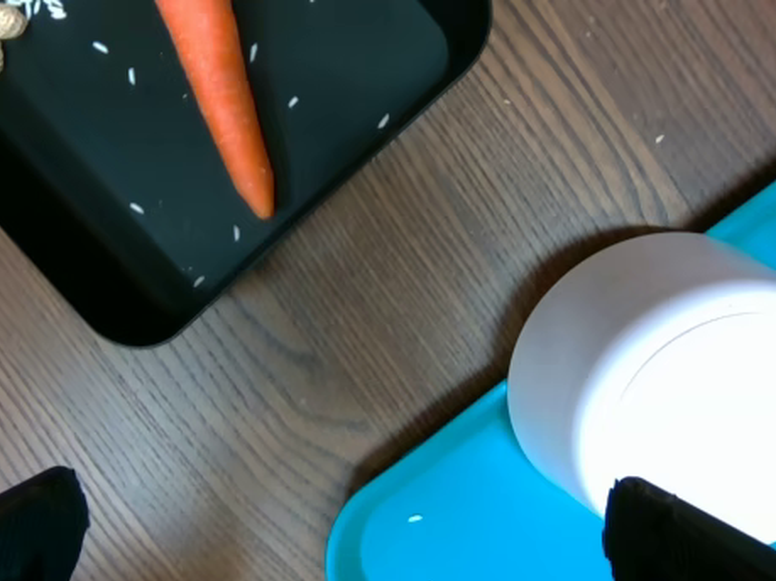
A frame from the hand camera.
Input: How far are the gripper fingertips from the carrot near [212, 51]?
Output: Around 18 cm to the carrot near [212, 51].
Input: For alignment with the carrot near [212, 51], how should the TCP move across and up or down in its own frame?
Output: To line the gripper up with the carrot near [212, 51] in its own frame, it should move 5 cm to the left and 7 cm up.
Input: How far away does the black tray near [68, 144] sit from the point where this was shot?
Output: Around 24 cm.
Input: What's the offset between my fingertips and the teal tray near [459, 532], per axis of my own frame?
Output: The fingertips need to go 5 cm to the right, 13 cm down and 10 cm forward.
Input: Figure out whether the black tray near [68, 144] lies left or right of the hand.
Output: It's left for the black tray near [68, 144].
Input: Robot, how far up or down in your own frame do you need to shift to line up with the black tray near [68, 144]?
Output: Target offset 3 cm up.
